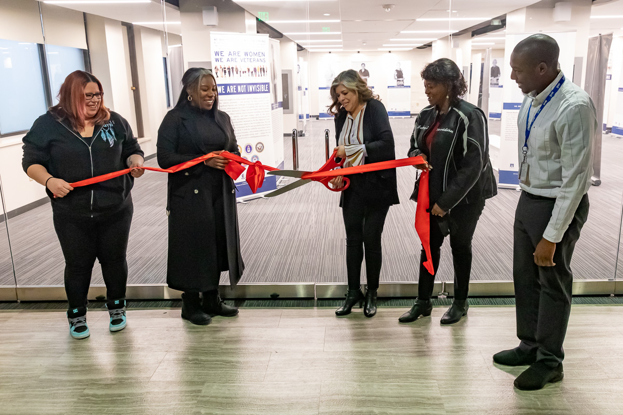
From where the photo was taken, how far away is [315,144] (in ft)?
13.6

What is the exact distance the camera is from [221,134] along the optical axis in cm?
297

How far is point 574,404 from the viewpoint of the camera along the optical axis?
2.23 metres

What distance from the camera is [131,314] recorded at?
3359mm

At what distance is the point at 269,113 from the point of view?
6082 mm

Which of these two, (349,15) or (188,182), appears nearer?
(188,182)

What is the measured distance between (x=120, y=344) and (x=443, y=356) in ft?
6.65

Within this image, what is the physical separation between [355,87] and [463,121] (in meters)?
0.69

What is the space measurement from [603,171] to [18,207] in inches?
187

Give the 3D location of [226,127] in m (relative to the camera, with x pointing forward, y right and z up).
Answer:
(3.01, -0.56, 0.53)

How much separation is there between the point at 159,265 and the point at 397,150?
2.31m

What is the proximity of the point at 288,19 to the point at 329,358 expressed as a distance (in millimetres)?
3564

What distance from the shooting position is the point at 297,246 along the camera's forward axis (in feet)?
14.8

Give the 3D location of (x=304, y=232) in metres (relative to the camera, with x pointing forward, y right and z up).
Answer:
(4.93, -0.08, -0.27)

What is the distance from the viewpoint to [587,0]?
11.1 ft

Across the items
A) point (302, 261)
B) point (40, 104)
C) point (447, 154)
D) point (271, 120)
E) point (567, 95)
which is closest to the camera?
point (567, 95)

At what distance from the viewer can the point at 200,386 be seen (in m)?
2.46

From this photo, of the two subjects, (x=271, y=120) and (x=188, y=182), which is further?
(x=271, y=120)

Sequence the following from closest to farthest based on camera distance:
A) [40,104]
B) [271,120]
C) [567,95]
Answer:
[567,95]
[40,104]
[271,120]

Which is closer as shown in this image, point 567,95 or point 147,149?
point 567,95

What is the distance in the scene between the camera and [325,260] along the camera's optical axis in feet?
13.5

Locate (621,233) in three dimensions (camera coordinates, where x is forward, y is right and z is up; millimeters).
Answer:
(3771, 2568, -213)

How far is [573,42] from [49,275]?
184 inches
